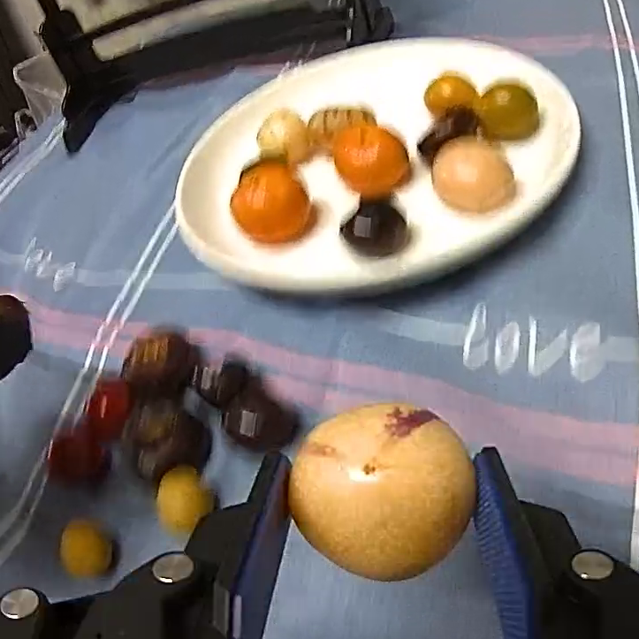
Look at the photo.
Q1. Measuring horizontal pixel position from the image's left edge, is the small yellow fruit @ <85, 549> nearer to that edge than the round tan fruit @ <380, 481>?
A1. yes

Q2. From the viewpoint of someone looking out from the camera, is the small yellow fruit @ <85, 549> on their right or left?
A2. left

Q3. A list sorted from nearest to farthest from the camera puts the small yellow fruit @ <85, 549> before the round tan fruit @ <380, 481>. Is that order wrong or correct?
A3. wrong

